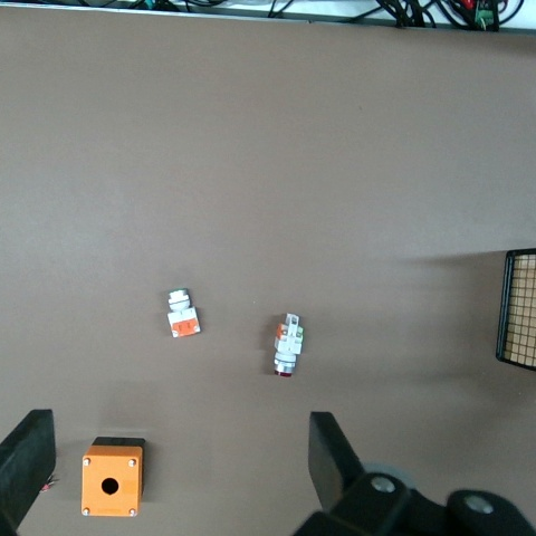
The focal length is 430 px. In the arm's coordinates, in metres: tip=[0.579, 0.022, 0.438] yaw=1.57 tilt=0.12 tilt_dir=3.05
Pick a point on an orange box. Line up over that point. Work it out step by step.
Orange box: pixel (112, 463)
Spot straight below the gripper: (198, 330)
Error right in the image: about -0.112 m
Error up in the image: about -0.165 m
Image right, in the arm's axes = (cos(yaw), sin(yaw)) = (cos(1.57), sin(1.57)) = (0.001, 1.000)
Image up, in the arm's axes = (-sin(yaw), cos(yaw)) = (-1.000, 0.001)
Move = error right * image right + error up * image up = -0.112 * (0.001, 1.000) + (-0.165) * (-1.000, 0.001) = (0.165, -0.112) m
Goal = tip + move = (0.579, 0.022) + (0.165, -0.112) = (0.744, -0.090) m
Distance to move = sqrt(0.165^2 + (-0.112)^2) = 0.199 m
Lined up to begin with (within 0.02 m)? 0.199 >= 0.02, so no
